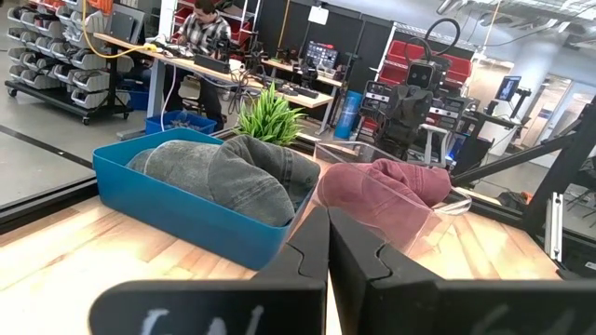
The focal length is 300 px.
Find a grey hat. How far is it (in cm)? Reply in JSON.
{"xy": [247, 173], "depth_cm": 35.3}
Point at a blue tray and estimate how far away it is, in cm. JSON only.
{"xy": [201, 222], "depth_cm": 34.1}
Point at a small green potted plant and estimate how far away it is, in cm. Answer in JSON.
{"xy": [267, 122], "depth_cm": 49.4}
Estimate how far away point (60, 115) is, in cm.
282.3
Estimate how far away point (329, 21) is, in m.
4.147
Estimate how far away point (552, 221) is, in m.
0.647
